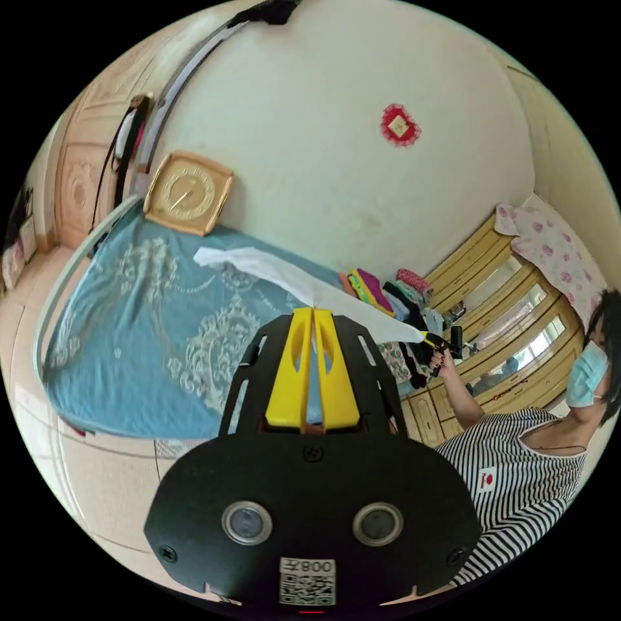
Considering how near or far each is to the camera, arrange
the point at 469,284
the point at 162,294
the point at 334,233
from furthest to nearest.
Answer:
the point at 469,284 → the point at 334,233 → the point at 162,294

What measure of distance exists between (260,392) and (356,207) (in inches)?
53.34

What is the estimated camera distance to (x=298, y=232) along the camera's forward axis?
46.37 inches

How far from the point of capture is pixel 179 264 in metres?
0.642

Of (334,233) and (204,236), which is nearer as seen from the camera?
(204,236)

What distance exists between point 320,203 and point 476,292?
1984mm

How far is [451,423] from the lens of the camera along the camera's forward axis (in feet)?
4.677

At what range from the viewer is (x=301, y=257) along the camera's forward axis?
133.0cm

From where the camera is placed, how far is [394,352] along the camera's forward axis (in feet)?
4.205

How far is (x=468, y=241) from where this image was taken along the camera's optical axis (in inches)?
62.44

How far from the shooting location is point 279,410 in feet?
0.208

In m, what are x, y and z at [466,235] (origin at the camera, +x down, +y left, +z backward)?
(-0.967, -1.822, -1.577)

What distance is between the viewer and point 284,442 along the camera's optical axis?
5.0 centimetres

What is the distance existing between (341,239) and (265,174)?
725 mm

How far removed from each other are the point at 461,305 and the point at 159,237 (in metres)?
2.687

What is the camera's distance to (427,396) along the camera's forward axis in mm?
1802

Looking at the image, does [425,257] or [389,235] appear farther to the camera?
[425,257]

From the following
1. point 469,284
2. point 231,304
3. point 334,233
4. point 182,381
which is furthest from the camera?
point 469,284

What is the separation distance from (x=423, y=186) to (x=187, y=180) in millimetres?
1571

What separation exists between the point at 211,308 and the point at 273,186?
76.2 centimetres

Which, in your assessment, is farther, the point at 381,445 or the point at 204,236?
the point at 204,236

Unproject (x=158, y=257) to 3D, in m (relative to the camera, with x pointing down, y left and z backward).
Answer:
(-0.252, 0.658, -0.581)

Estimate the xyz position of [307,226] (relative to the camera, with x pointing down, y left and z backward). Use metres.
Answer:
(-0.612, 0.039, -1.159)
